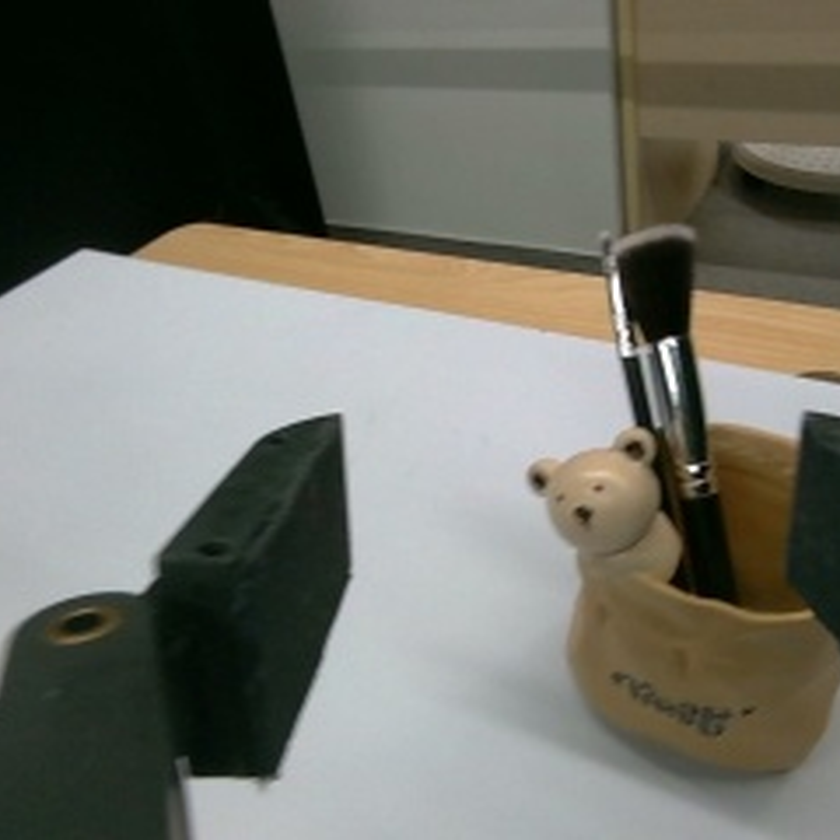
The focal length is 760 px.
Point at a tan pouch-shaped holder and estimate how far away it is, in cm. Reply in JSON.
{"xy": [712, 673], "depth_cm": 18.8}
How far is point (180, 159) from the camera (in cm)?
148.7
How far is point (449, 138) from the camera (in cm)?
155.9
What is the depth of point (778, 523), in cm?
22.9
